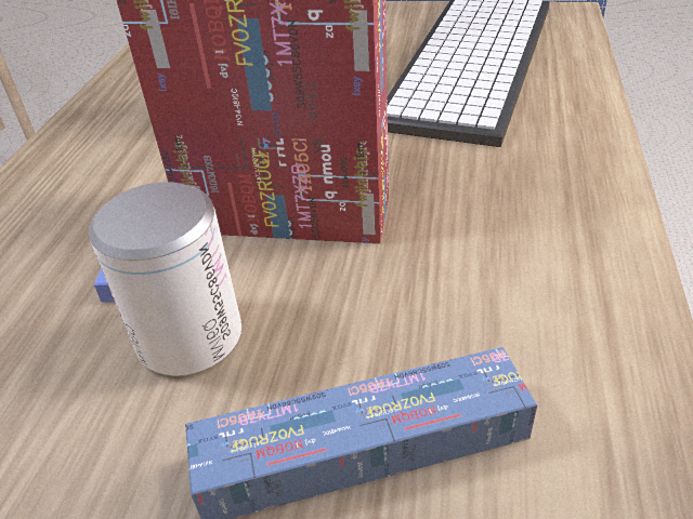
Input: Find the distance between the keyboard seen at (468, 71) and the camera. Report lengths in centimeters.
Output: The depth is 71.1 centimetres.
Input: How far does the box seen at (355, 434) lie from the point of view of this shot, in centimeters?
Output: About 35.3 centimetres from the camera.
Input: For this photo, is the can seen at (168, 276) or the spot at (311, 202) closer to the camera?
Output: That's the can seen at (168, 276).
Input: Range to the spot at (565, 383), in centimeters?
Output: Depth: 41.2 centimetres.
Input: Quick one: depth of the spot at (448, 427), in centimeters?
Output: Somewhere near 35.3 centimetres.
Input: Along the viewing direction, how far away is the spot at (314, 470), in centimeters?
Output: The spot at (314, 470) sits about 34.6 centimetres away.
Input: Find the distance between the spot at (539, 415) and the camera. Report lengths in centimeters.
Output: It's 39.5 centimetres away.
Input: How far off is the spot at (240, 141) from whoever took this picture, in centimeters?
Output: It's 48.0 centimetres away.
